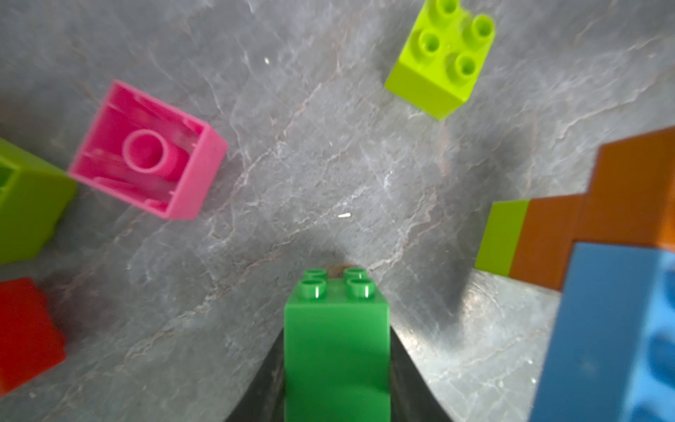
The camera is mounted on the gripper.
Operator: How far back from the lens is the green square lego brick located at <336, 329> (m)?
Robot: 0.070 m
Operator: How far back from the lens is the spot at pixel <363, 265> (m)?
Robot: 0.106 m
Operator: How far back from the lens is the spot at pixel <612, 47> (m)?
Robot: 0.126 m
